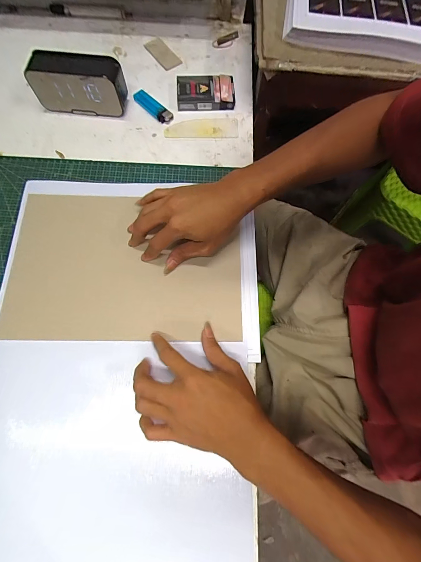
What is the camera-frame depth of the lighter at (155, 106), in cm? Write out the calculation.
Edge pixels: (135, 93), (171, 121)
Actual span parallel to the image plane ≈ 7.9 cm
Span in pixels = sqrt((171 - 135)^2 + (121 - 93)^2) = 46 px
Focal length ≈ 280 px
Distance = focal length * actual span / span in pixels = 280 * 7.9 / 46 = 48.1 cm
